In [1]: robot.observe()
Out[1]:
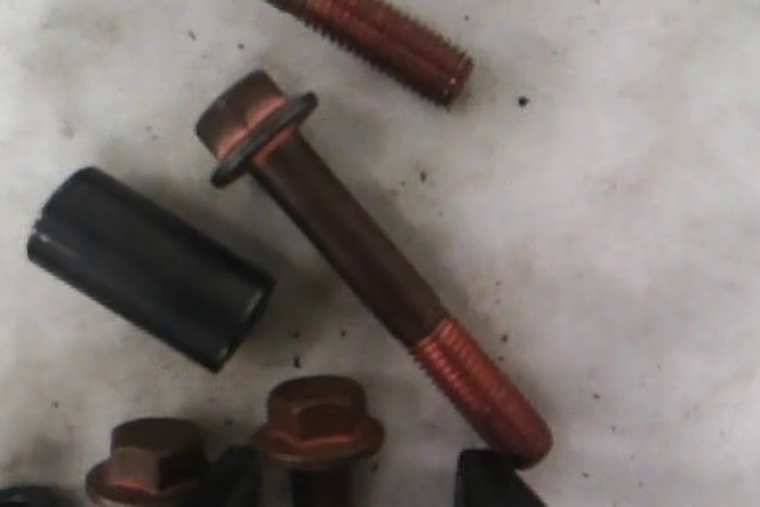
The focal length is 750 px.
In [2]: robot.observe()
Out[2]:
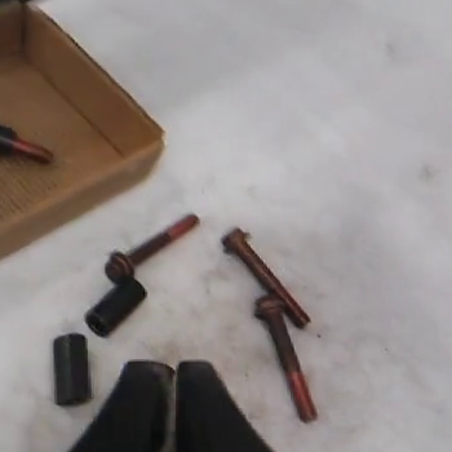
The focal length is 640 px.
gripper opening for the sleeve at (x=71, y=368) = 0.7 in
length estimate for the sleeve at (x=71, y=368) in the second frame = 1.4 in
